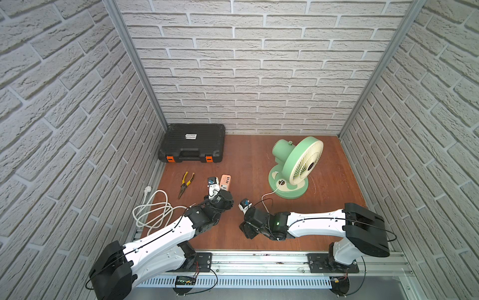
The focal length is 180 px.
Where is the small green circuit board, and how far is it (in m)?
(180, 280), 0.734 m
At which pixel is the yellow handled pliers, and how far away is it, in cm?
(184, 185), 97.7 cm
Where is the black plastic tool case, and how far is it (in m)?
(203, 142), 1.103 m
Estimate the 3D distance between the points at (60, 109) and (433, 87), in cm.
121.7
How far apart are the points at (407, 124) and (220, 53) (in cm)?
87.8
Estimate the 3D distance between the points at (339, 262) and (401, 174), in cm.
47.4
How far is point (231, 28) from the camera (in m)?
0.779
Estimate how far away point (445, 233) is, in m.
0.612
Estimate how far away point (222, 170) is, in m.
1.056
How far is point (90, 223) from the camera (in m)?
0.643
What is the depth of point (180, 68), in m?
0.920
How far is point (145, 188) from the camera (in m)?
0.988
